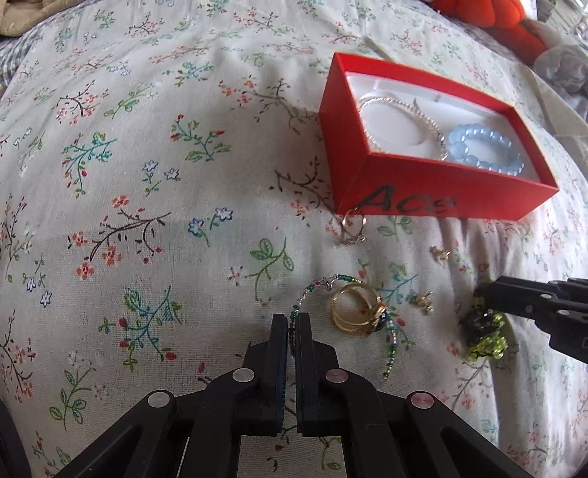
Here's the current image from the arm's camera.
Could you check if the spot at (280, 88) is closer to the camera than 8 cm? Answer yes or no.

no

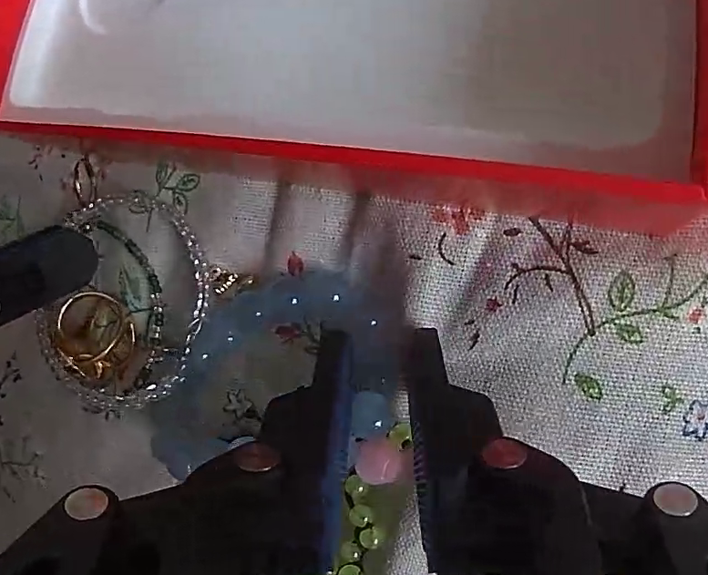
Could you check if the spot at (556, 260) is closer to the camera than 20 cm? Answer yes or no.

yes

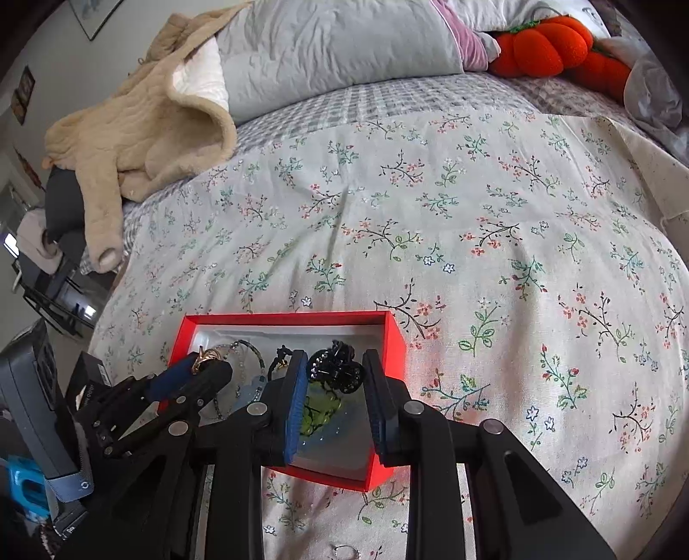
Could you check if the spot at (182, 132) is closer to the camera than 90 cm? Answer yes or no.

yes

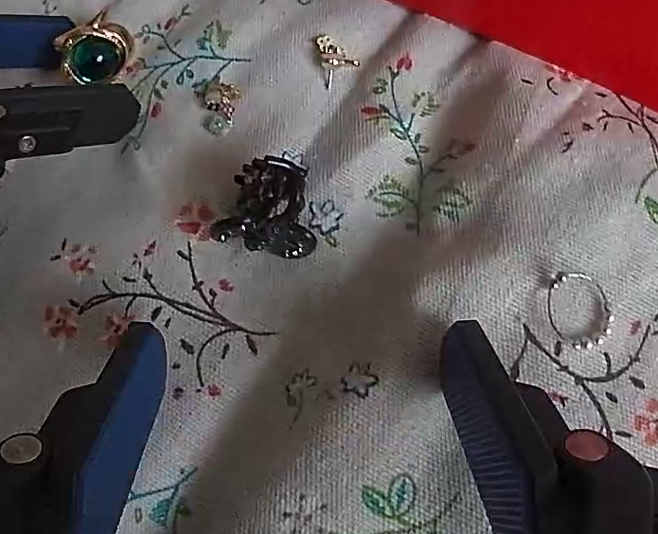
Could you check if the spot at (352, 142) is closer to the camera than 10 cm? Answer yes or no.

no

